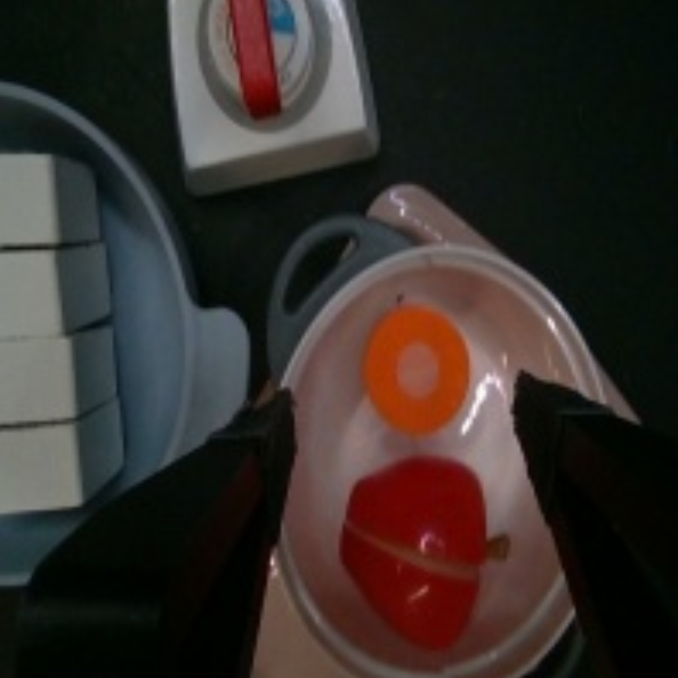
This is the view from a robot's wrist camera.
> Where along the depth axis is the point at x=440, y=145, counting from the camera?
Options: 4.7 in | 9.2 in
9.2 in
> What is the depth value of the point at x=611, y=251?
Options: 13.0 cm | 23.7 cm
23.7 cm
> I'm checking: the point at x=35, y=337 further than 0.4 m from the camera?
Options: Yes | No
No
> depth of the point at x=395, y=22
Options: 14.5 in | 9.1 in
9.1 in
